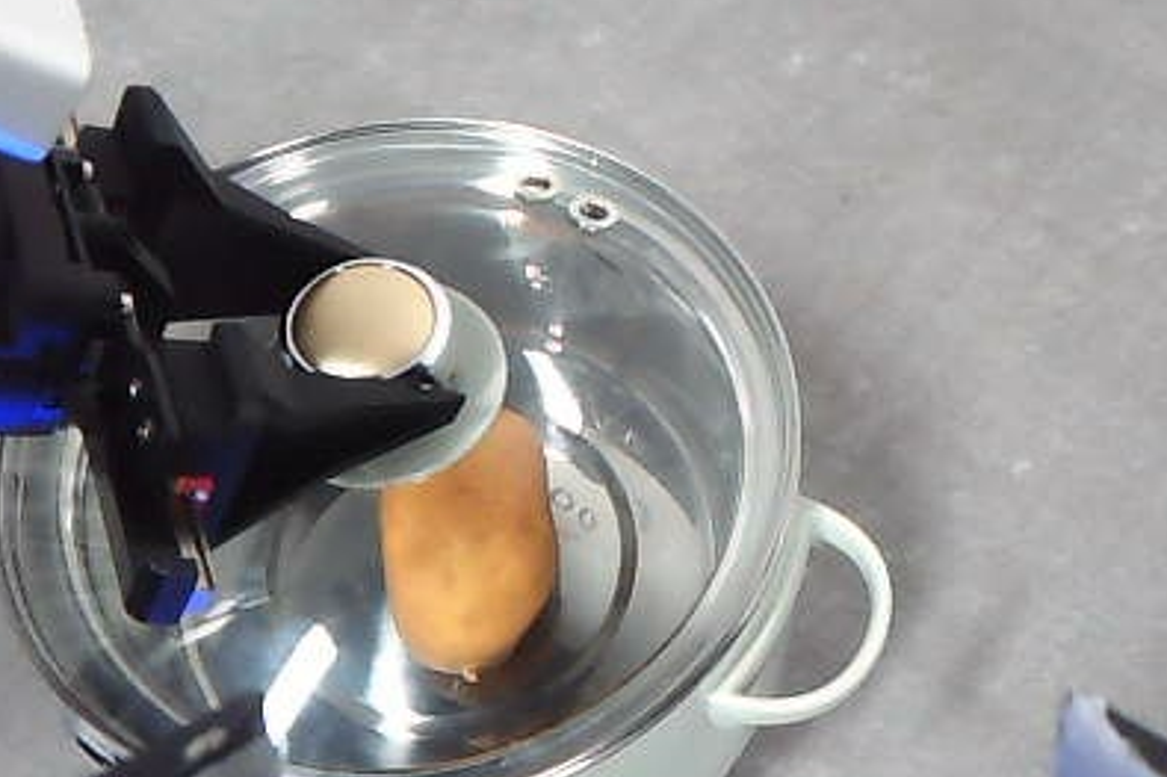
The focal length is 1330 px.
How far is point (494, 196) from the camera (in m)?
0.439
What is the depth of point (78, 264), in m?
0.319
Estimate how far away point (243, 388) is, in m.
0.315
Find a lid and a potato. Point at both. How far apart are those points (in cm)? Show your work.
Lid: pixel (642, 347), depth ≈ 45.6 cm
Potato: pixel (465, 533), depth ≈ 41.2 cm
Difference in the image plane ≈ 8.2 cm
Depth difference = 45.6 - 41.2 = 4.4 cm
Total distance = sqrt(difference in the image plane^2 + depth difference^2) = sqrt(8.2^2 + 4.4^2) = 9.3 cm
